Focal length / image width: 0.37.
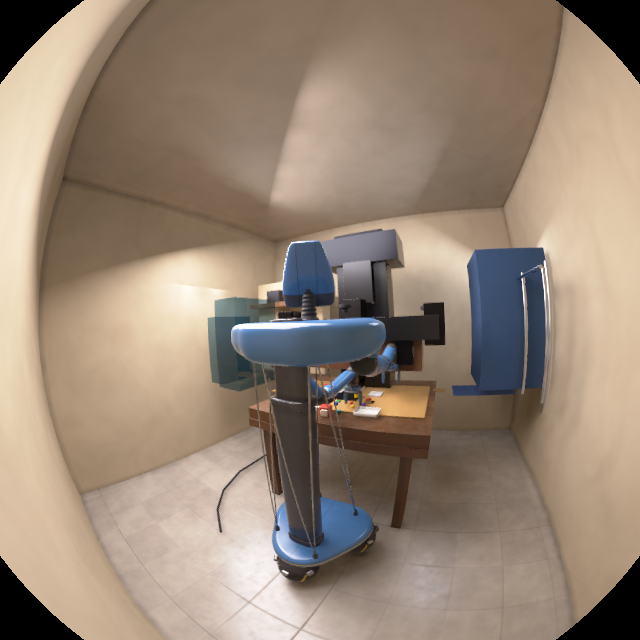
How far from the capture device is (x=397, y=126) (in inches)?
44.61

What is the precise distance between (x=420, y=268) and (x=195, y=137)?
98.80 inches

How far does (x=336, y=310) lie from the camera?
119.94 inches

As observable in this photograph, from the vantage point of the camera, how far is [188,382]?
2.13 m

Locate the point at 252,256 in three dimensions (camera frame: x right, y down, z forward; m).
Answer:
(-0.909, -0.855, 3.063)

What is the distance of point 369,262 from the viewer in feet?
6.01

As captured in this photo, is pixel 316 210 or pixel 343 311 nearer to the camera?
pixel 343 311

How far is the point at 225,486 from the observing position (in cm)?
155.3

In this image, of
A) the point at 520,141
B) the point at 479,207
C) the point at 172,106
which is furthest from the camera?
the point at 479,207

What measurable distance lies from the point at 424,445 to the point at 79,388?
94.97 inches

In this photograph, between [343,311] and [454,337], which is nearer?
[343,311]

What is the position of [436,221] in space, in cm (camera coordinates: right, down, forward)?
(136.3, -115.2, 241.3)

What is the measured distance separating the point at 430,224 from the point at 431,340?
170.2 centimetres

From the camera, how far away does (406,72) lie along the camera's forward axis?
0.68m

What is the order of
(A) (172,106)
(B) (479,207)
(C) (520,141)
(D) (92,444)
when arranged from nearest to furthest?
(A) (172,106)
(C) (520,141)
(D) (92,444)
(B) (479,207)

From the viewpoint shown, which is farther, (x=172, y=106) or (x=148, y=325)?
(x=148, y=325)

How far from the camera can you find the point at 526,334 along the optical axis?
4.061 ft

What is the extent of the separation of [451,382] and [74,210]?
405.2 centimetres

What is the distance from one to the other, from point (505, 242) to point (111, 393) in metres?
4.15

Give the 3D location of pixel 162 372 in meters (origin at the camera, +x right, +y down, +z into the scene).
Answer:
(-1.482, 0.494, 1.882)

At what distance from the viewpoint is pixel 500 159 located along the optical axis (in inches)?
48.02

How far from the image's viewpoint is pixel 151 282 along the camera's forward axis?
5.954ft

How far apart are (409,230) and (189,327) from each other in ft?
8.79
